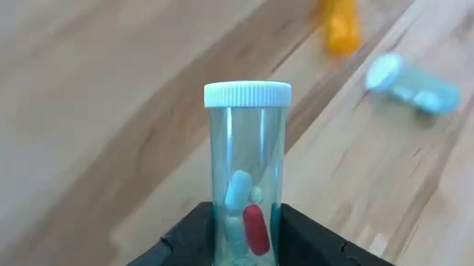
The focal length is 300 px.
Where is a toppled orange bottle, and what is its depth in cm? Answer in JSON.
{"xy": [342, 18], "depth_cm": 22.1}
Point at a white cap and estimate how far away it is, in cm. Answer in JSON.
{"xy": [236, 94], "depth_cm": 8.7}
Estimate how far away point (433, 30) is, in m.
0.263
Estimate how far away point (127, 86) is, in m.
0.191
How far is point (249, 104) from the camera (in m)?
0.088
